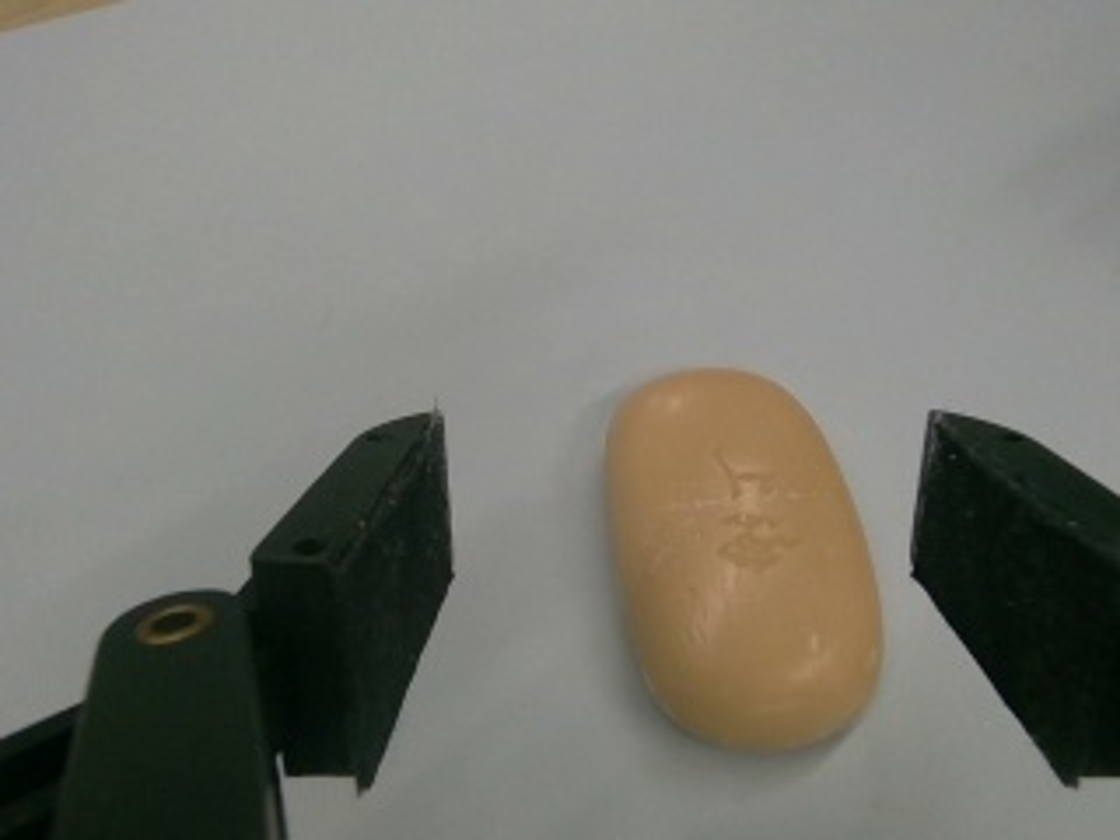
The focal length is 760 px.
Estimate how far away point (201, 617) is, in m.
0.067
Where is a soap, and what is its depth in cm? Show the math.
Location: (743, 558)
Endpoints: (703, 367), (780, 751)
Span in the image = √((780 − 703)² + (751 − 367)²) = 392 px
Real span ≈ 8.9 cm
Depth = focal length × real span / span in the image = 760 × 8.9 / 392 = 17.3 cm
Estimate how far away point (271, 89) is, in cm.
27.8
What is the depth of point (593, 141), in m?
0.274
